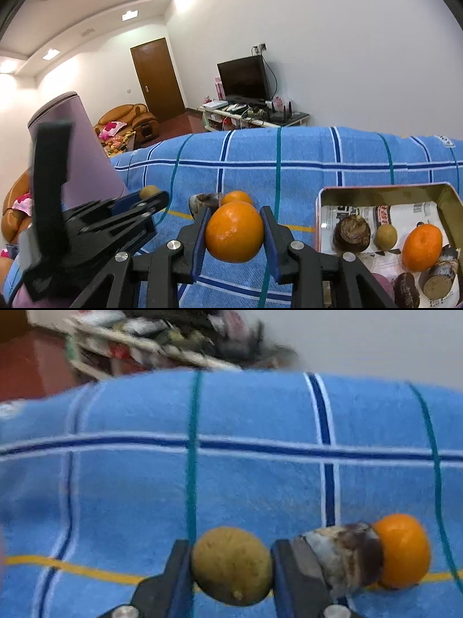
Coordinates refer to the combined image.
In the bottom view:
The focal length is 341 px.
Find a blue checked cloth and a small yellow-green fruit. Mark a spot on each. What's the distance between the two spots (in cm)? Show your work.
Blue checked cloth: at (130, 485), depth ≈ 19.5 cm
Small yellow-green fruit: at (233, 572), depth ≈ 10.5 cm
Offset across the image ≈ 6.4 cm
Depth offset = 19.5 − 10.5 = 9.0 cm
Distance = √(offset across the image² + depth offset²) = √(6.4² + 9.0²) = 11.0 cm
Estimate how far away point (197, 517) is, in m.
0.19
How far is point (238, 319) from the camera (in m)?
1.44
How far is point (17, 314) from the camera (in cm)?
319.6
